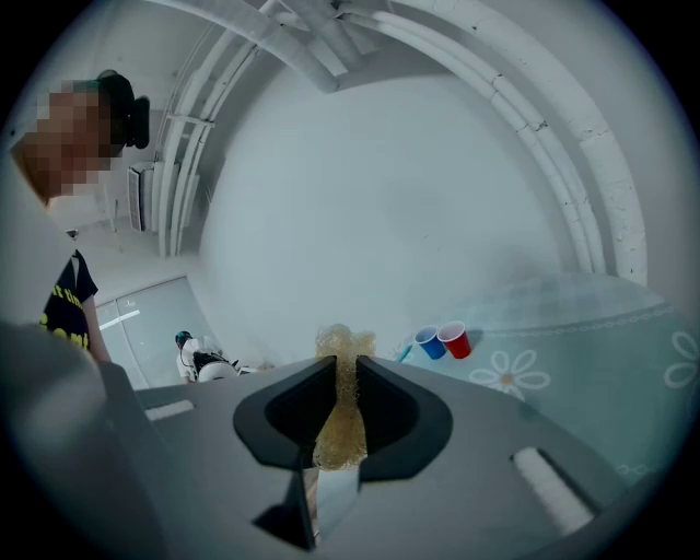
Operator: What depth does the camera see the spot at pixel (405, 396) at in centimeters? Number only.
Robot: 6.3
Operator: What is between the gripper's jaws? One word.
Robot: sponge
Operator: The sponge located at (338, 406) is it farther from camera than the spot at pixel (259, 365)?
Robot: No
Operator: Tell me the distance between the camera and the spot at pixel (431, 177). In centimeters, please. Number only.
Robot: 61.2
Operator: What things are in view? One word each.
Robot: sponge, cups, table, tablecloth, people, pipes, wall, gripper
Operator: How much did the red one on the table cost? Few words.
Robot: Can't tell from the photo
